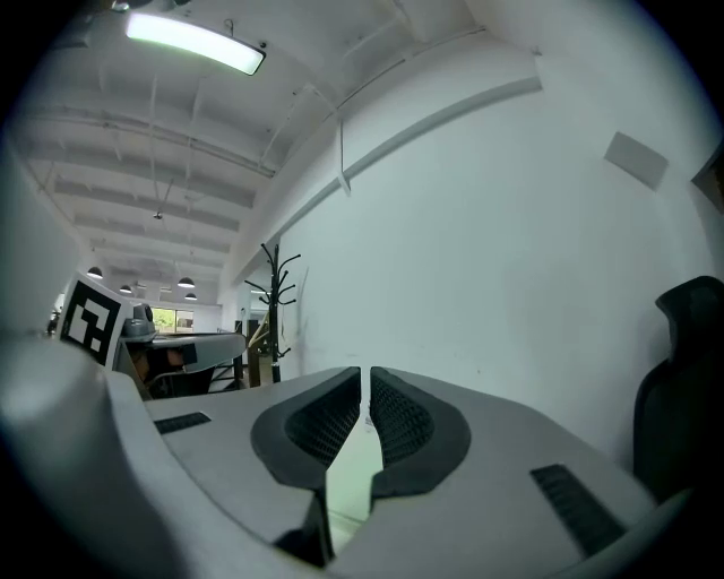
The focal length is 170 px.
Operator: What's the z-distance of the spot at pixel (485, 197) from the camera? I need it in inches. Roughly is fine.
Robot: 20 in.
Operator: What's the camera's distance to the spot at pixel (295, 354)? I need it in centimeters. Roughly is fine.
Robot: 119 cm.
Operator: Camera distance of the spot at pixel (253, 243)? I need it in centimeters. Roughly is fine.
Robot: 231 cm.
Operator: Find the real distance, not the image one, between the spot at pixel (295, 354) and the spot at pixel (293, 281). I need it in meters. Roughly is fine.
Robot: 0.58 m.
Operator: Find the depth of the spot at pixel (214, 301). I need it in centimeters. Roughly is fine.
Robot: 441 cm.
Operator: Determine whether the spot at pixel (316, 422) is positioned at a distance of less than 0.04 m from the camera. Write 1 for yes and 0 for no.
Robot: 0
